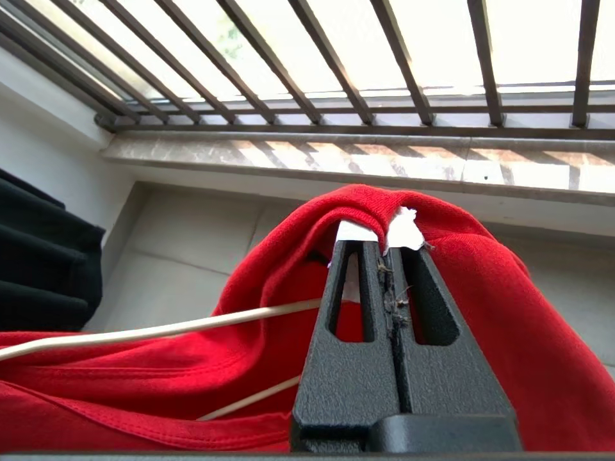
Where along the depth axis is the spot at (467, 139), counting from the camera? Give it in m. 0.74
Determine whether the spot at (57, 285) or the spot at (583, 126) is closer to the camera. spot at (583, 126)
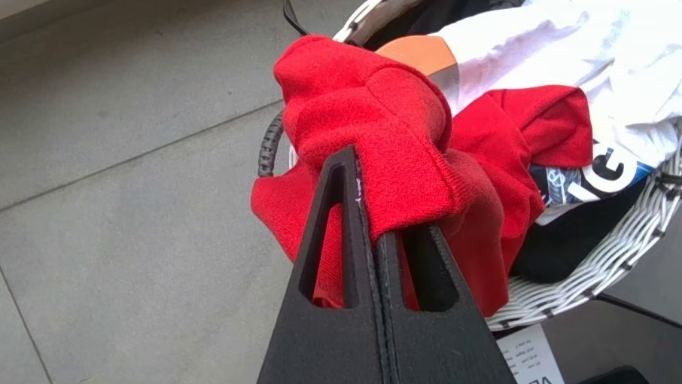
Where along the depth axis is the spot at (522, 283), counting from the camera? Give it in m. 0.55
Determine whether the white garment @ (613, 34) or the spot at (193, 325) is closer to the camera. white garment @ (613, 34)
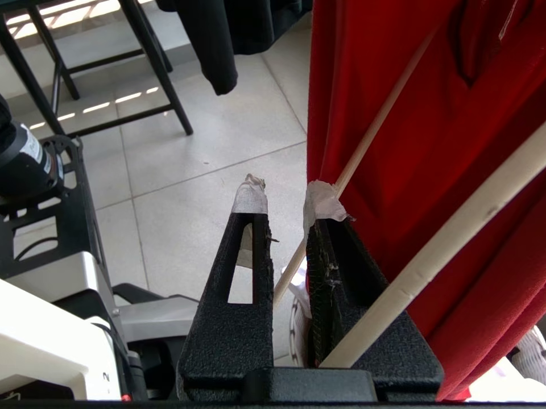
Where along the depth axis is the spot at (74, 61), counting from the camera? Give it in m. 1.42
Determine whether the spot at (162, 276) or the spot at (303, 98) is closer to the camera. spot at (162, 276)
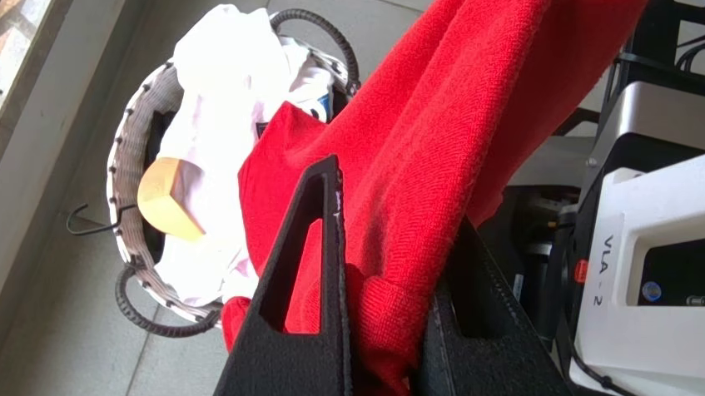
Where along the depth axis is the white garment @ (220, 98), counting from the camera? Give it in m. 0.68
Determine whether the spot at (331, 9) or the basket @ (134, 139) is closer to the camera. basket @ (134, 139)
